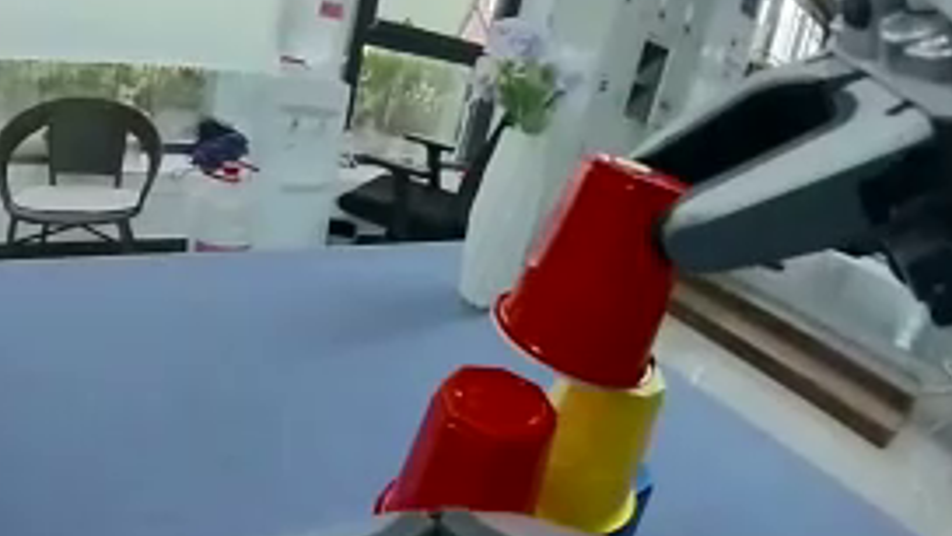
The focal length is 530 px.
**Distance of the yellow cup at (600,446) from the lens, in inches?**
9.3

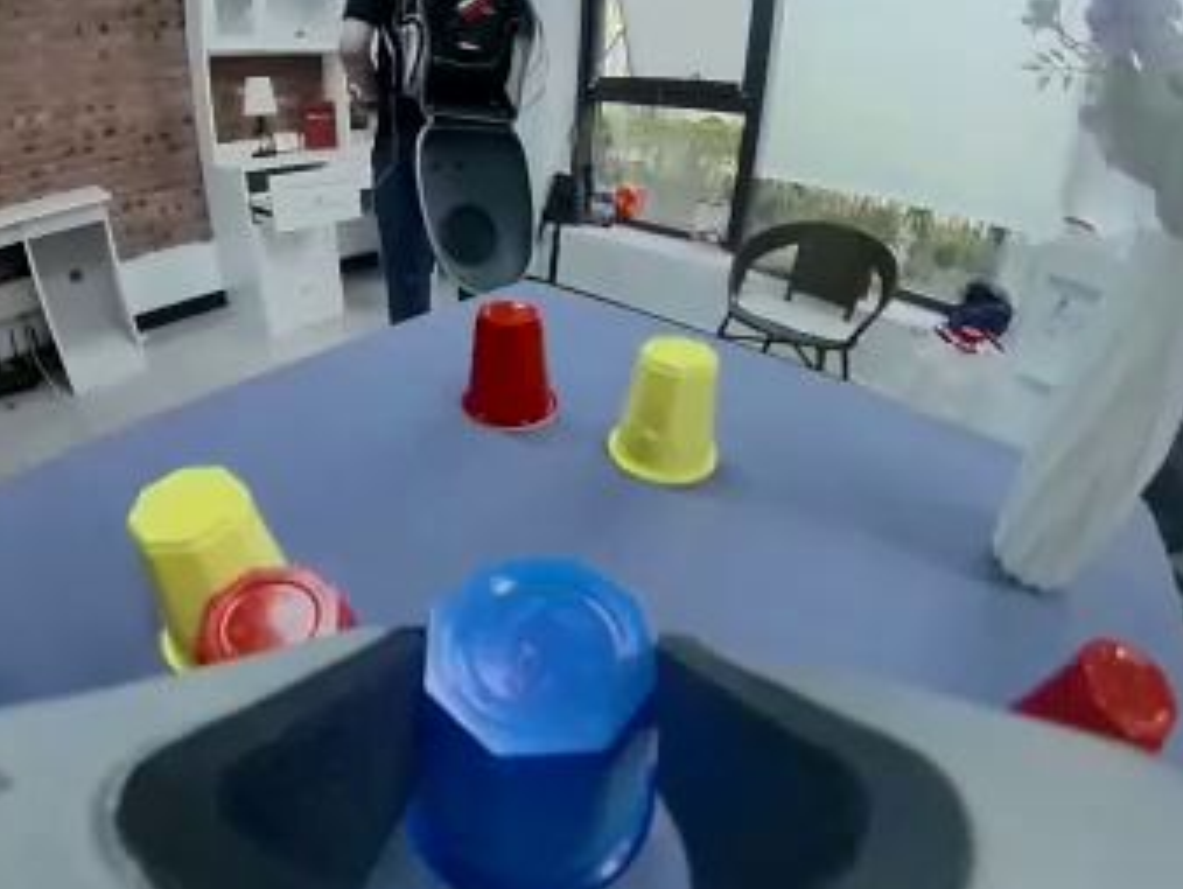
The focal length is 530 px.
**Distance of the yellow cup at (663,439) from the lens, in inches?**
12.8

